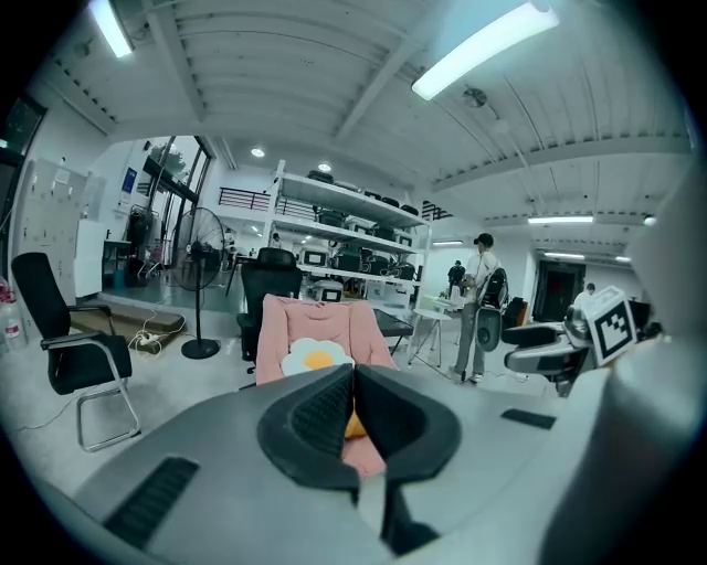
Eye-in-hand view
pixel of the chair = <331, 322>
